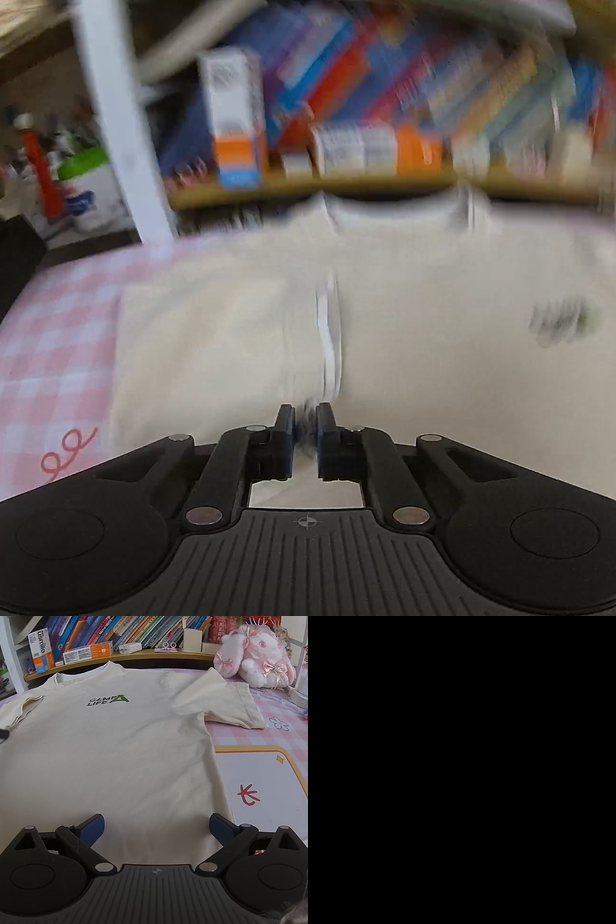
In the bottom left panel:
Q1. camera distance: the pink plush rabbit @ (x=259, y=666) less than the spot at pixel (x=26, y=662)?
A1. Yes.

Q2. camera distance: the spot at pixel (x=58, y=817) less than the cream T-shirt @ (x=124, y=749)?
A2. Yes.

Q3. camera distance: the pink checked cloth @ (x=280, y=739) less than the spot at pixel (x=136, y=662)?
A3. Yes.

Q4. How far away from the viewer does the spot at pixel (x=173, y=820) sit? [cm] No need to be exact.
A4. Around 16 cm.

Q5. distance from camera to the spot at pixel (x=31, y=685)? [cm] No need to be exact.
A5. Roughly 45 cm from the viewpoint.

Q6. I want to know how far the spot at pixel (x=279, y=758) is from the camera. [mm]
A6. Around 204 mm.

